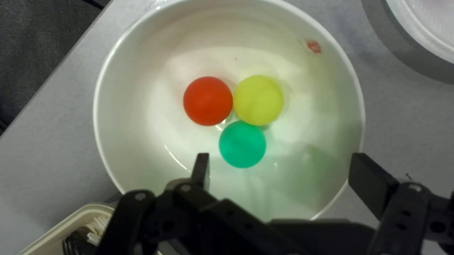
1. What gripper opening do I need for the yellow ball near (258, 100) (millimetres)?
40 mm.
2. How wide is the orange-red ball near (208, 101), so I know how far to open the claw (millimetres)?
40 mm.
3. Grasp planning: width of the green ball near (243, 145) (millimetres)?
40 mm.
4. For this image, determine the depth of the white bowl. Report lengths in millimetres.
154 mm.
